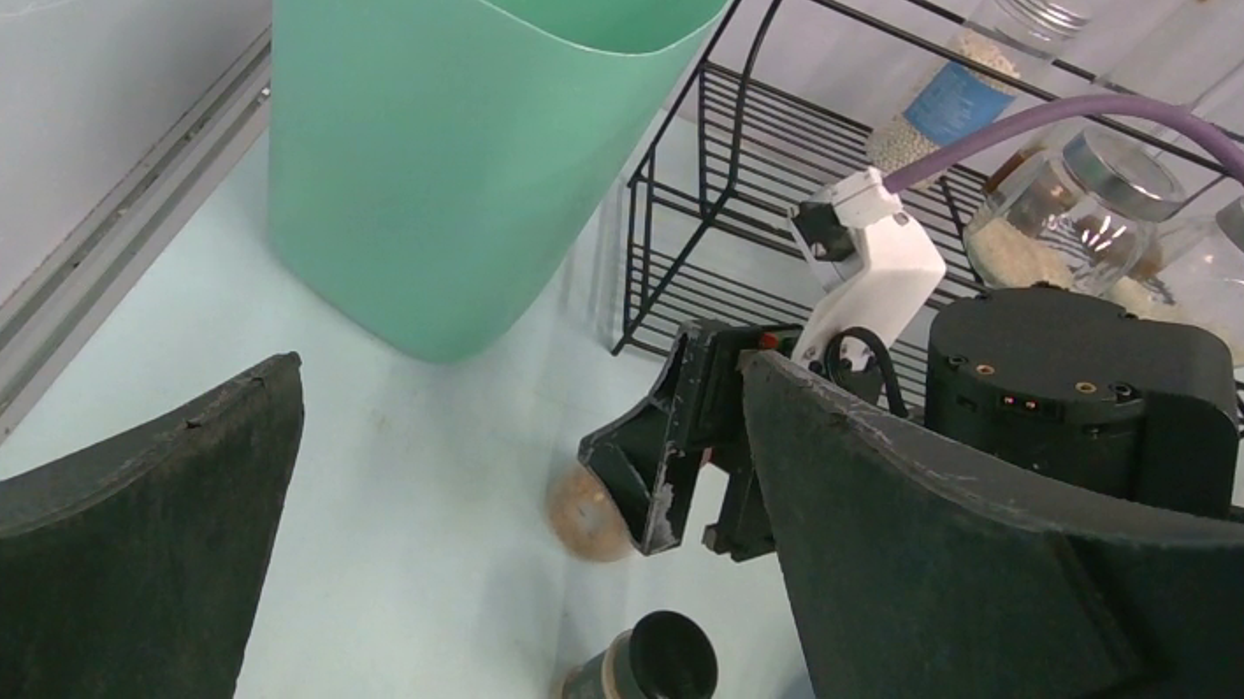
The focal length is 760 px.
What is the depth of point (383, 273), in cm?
44.0
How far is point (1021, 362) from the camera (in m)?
0.203
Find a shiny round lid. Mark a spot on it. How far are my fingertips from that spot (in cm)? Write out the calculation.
Where the fingertips would meet: at (522, 375), depth ≈ 14.9 cm
Shiny round lid: at (1107, 162), depth ≈ 45.2 cm
Ahead = object depth - fingertip depth = 45.2 - 14.9 = 30.3 cm
Right of the fingertips ≈ 35.0 cm
Down from the fingertips ≈ -8.9 cm
Distance = √(ahead² + right² + down²) = √(30.3² + 35.0² + (-8.9)²) = 47.1 cm
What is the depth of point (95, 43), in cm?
46.4
